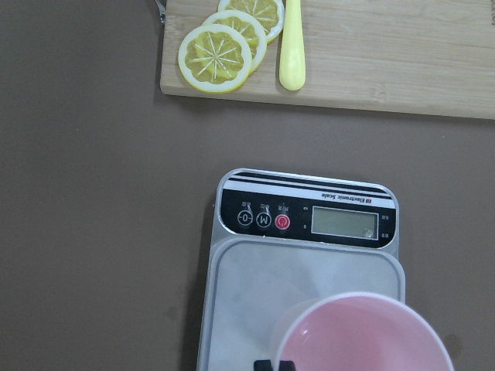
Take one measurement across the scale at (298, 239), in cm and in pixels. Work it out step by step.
Actual size: about 14.4 cm
Opposite edges: (208, 268), (404, 290)
Size in the image = sqrt((404 - 208)^2 + (290 - 268)^2) = 197 px
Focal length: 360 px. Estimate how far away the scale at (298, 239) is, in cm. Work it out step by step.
Distance from the camera = focal length * actual size / size in the image = 360 * 14.4 / 197 = 26.3 cm
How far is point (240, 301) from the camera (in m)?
0.25
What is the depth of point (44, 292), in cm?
27.0
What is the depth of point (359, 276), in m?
0.26
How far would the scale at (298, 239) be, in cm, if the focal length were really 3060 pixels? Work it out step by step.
Distance from the camera = focal length * actual size / size in the image = 3060 * 14.4 / 197 = 223.7 cm
